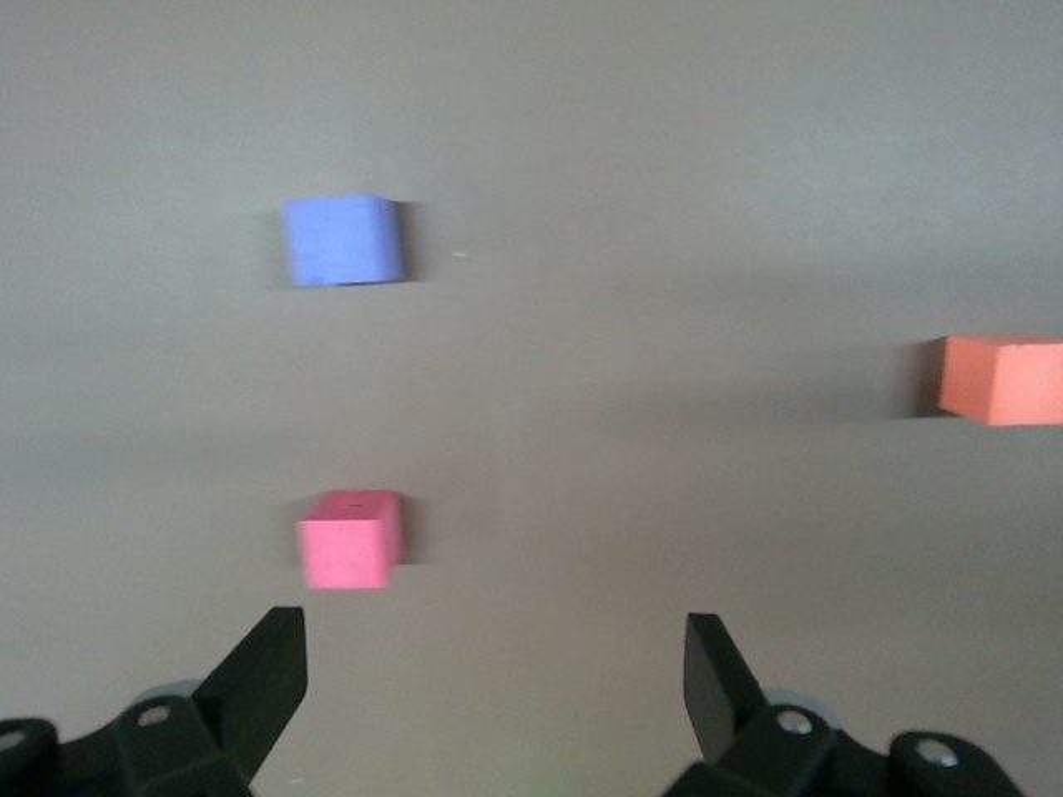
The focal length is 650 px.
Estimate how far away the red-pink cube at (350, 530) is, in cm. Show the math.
Actual span ≈ 7.8 cm
Endpoints: (350, 492), (350, 588)
Apparent span = 588 − 492 = 96 px
Depth = focal length × actual span ÷ apparent span = 650 × 7.8 ÷ 96 = 52.8 cm
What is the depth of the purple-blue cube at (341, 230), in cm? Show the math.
Actual span ≈ 5.9 cm
Endpoints: (339, 195), (346, 283)
Apparent span = √((346 − 339)² + (283 − 195)²) = 88 px
Depth = focal length × actual span ÷ apparent span = 650 × 5.9 ÷ 88 = 43.6 cm
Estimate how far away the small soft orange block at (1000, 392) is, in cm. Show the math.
Actual span ≈ 6.5 cm
Endpoints: (1000, 336), (1000, 424)
Apparent span = 424 − 336 = 88 px
Depth = focal length × actual span ÷ apparent span = 650 × 6.5 ÷ 88 = 48.0 cm
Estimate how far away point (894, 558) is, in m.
0.562
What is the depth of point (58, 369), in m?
0.528
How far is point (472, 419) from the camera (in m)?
0.535
